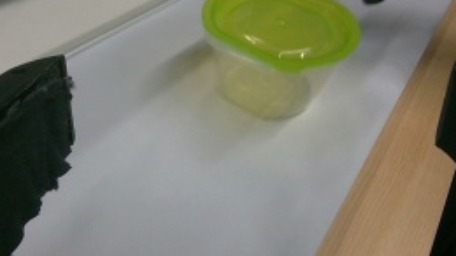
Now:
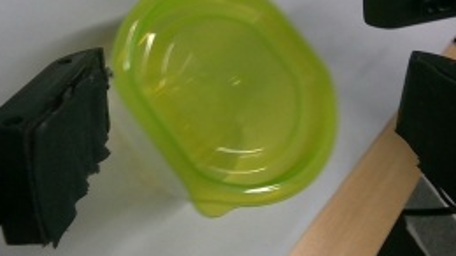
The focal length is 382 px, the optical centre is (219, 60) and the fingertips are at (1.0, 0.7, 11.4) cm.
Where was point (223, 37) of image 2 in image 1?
[265, 6]
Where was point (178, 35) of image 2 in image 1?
[237, 12]
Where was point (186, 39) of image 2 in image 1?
[242, 14]
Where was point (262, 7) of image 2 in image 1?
out of view
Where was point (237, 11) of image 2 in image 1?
out of view
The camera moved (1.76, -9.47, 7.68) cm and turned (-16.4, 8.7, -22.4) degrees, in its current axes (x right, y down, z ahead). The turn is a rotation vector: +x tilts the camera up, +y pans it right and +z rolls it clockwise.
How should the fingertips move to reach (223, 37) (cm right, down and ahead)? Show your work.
Same point in image 1: (265, 6)
Lens distortion: small
Without the rotation = (265, 6) rotated by (16.4, -8.7, 22.4) degrees = (250, -97)
Shift in y = -97 - 37 = -134 px
Pixels from centre = -97 - 60 = -157 px
Depth = (focal length * move down - pixels from centre * move ahead) / shift = (382 * (-9.47) - (-157) * 7.68) / (-134) = (-3617.54 - (-1205.76)) / (-134) = -2411.78 / (-134) = 18.0 cm
Right of the camera = (x - centre x) * depth / focal length = (223 - 219) * 18.0 / 382 = 0.2 cm
Down from the camera = (y - centre y) * depth / focal length = (37 - 60) * 18.0 / 382 = -1.1 cm
From the fingertips = (right, down, depth) - fingertips = (0.2, -1.1, 18.0) - (1.0, 0.7, 11.4) = (-0.8, -1.8, 6.6) cm
Between the fingers? no
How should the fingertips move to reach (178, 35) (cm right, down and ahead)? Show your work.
Same point in image 1: (237, 12)
Lens distortion: small
Without the rotation = (237, 12) rotated by (16.4, -8.7, 22.4) degrees = (220, -104)
Shift in y = -104 - 35 = -139 px
Pixels from centre = -104 - 60 = -164 px
Depth = (focal length * move down - pixels from centre * move ahead) / shift = (382 * (-9.47) - (-164) * 7.68) / (-139) = (-3617.54 - (-1259.52)) / (-139) = -2358.02 / (-139) = 17.0 cm
Right of the camera = (x - centre x) * depth / focal length = (178 - 219) * 17.0 / 382 = -1.8 cm
Down from the camera = (y - centre y) * depth / focal length = (35 - 60) * 17.0 / 382 = -1.1 cm
From the fingertips = (right, down, depth) - fingertips = (-1.8, -1.1, 17.0) - (1.0, 0.7, 11.4) = (-2.8, -1.8, 5.6) cm
Between the fingers? no
